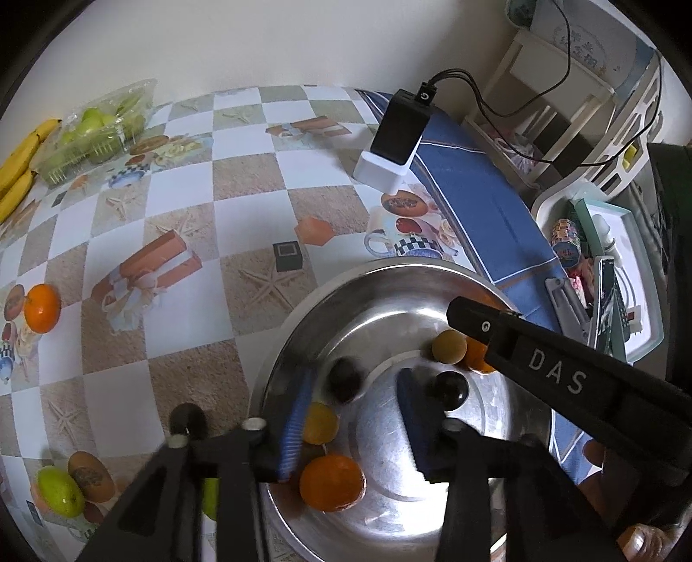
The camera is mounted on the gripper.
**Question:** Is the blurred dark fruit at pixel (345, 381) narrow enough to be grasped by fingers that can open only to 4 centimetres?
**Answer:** Yes.

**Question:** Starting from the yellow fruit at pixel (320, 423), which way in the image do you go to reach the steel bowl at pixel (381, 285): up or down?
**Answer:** up

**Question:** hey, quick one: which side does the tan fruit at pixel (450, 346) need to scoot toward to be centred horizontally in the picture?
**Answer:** left

